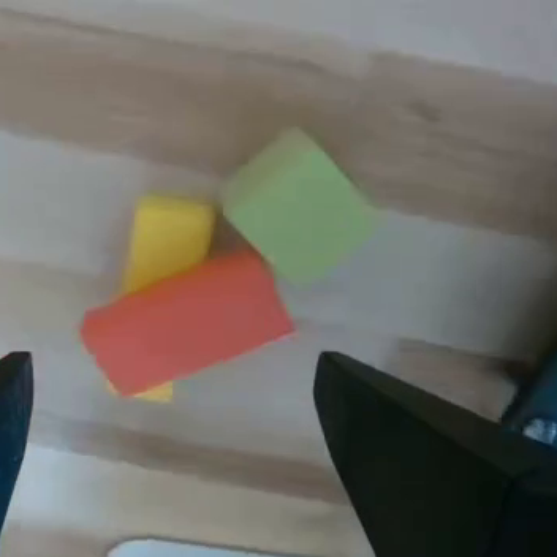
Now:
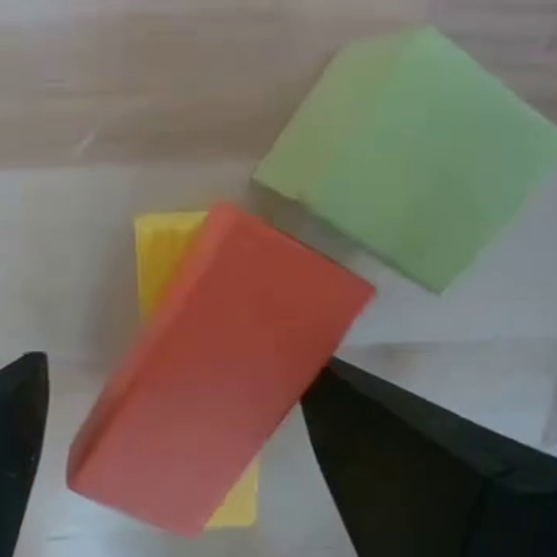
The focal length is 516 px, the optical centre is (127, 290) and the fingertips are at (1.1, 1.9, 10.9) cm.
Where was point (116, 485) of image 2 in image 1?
[108, 350]
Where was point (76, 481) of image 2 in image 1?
[85, 336]
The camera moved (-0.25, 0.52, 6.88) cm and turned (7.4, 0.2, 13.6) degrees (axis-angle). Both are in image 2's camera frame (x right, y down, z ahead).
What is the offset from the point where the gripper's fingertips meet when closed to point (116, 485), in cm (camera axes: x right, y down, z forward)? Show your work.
Same point in image 1: (108, 350)
Lens distortion: small
Without the rotation = (108, 350) rotated by (-7.4, -0.2, -13.6) degrees = (129, 421)
Disparity in y = 421 − 485 = -64 px
Pixels from centre = 421 − 290 = 131 px
Depth = (focal length × move down − pixels from centre × move ahead) / disparity = (516 × 0.52 − 131 × 6.88) / (-64) = (268.32 − 901.28) / (-64) = -632.96 / (-64) = 9.9 cm
Right of the camera = (x − centre x) × depth / focal length = (116 − 127) × 9.9 / 516 = -0.2 cm
Down from the camera = (y − centre y) × depth / focal length = (485 − 290) × 9.9 / 516 = 3.7 cm
From the fingertips = (right, down, depth) − fingertips = (-0.2, 3.7, 9.9) − (1.1, 1.9, 10.9) = (-1.3, 1.8, -1.0) cm
Between the fingers? maybe
